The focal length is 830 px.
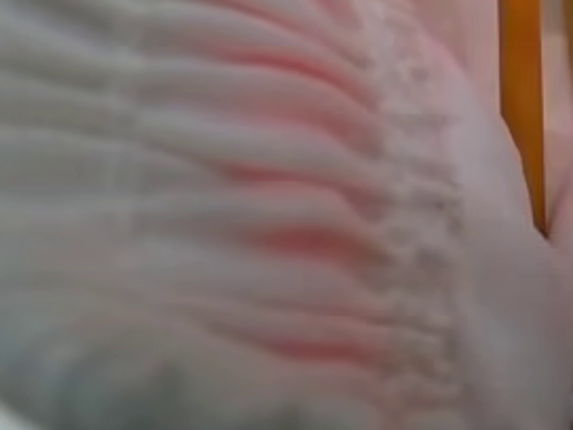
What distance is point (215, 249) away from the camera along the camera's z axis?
8.2cm

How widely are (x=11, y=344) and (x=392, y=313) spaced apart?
1.73 inches

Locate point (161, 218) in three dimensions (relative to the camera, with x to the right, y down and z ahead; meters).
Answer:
(-0.012, 0.000, 0.082)

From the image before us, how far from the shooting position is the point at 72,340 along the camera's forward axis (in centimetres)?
7.6

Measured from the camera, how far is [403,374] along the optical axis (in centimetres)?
9.3

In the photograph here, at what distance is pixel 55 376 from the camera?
76 mm

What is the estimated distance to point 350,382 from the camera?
0.086 m

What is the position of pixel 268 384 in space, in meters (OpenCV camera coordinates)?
(-0.001, 0.015, 0.075)

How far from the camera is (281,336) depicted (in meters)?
0.084

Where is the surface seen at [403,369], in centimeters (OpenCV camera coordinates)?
(1.3, 1.7, 9.3)

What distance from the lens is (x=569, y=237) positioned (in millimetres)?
116

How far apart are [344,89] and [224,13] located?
0.017 m

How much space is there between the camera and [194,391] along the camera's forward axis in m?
0.073

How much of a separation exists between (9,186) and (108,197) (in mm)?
13

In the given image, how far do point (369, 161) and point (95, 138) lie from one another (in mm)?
34

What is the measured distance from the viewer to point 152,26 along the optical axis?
3.49 inches

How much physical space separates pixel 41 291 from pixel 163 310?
11 millimetres

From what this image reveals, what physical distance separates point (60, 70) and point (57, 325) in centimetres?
2.8
